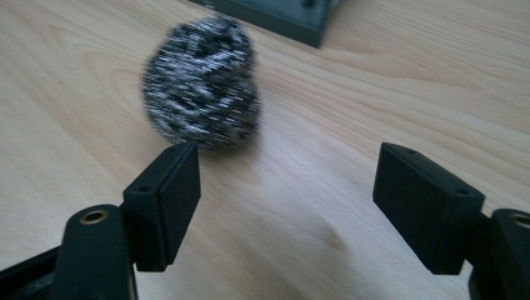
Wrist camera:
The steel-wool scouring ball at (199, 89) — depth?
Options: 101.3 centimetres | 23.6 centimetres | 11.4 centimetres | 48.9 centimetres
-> 11.4 centimetres
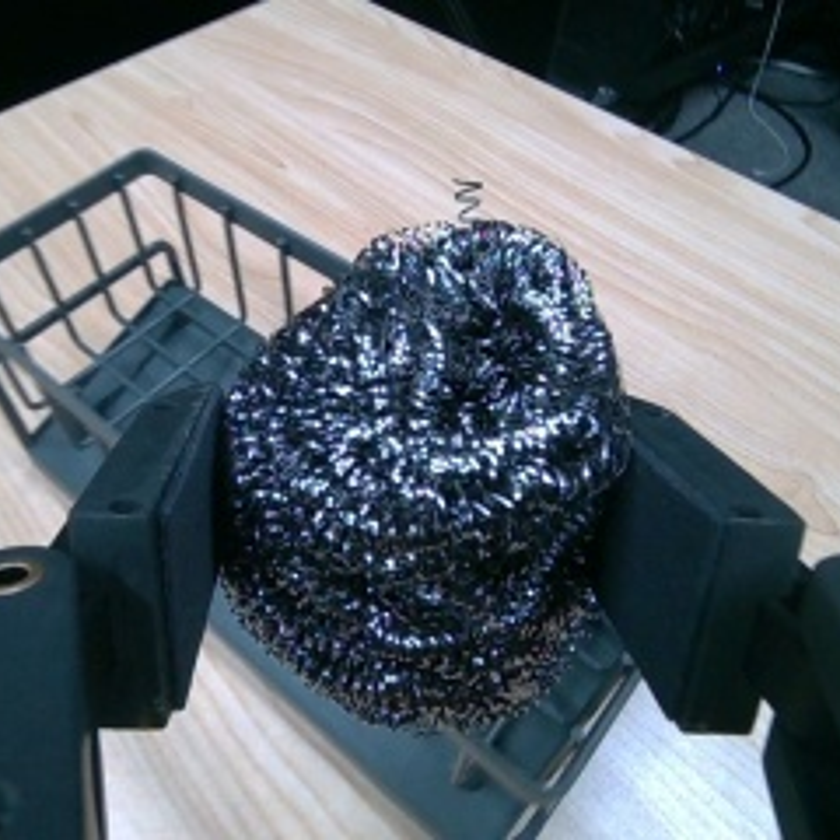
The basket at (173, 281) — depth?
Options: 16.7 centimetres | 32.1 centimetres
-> 32.1 centimetres
